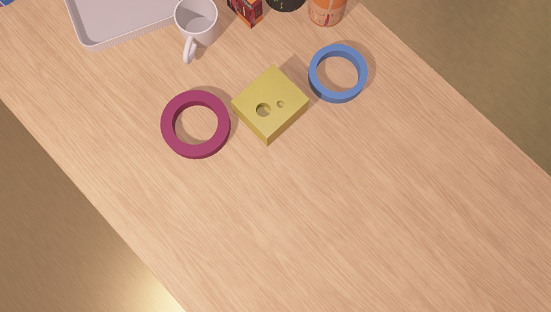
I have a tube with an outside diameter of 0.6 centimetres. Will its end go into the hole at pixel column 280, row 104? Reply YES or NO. YES
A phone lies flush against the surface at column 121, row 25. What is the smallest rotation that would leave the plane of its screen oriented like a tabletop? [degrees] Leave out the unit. 0
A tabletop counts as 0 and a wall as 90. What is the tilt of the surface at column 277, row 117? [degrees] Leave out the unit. 0
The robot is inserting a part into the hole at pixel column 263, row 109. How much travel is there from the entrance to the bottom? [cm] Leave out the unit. 1.9
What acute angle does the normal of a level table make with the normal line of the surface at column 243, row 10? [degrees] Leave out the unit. 89
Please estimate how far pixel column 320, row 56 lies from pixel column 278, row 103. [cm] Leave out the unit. 12.0
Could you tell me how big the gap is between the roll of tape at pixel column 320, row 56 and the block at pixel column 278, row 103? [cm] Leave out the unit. 3.0
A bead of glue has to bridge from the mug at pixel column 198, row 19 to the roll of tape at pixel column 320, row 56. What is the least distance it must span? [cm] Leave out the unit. 16.9
